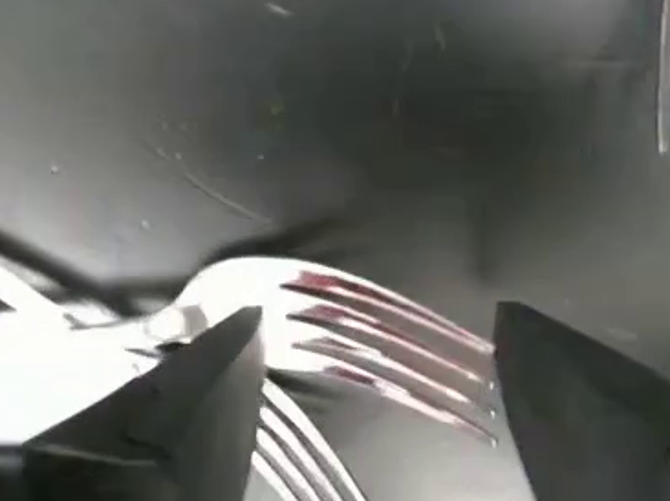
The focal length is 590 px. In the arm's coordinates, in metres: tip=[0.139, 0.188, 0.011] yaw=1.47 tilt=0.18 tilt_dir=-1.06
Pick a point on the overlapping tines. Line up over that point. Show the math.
Overlapping tines: pixel (334, 344)
Where the gripper would land: (385, 287)
Gap right in the image ≈ -0.010 m
Gap up in the image ≈ -0.015 m
Image right, in the arm's axes = (cos(yaw), sin(yaw)) = (cos(1.47), sin(1.47)) = (0.101, 0.995)
Image up, in the arm's axes = (-sin(yaw), cos(yaw)) = (-0.995, 0.101)
Move = gap right · image right + gap up · image up = -0.010 · (0.101, 0.995) + (-0.015) · (-0.995, 0.101) = (0.014, -0.011) m
New position = tip + move = (0.139, 0.188) + (0.014, -0.011) = (0.153, 0.177) m
Length of the move = √(0.014² + (-0.011)²) = 0.018 m
Lined up already (within 0.02 m)? 0.018 < 0.02, so yes
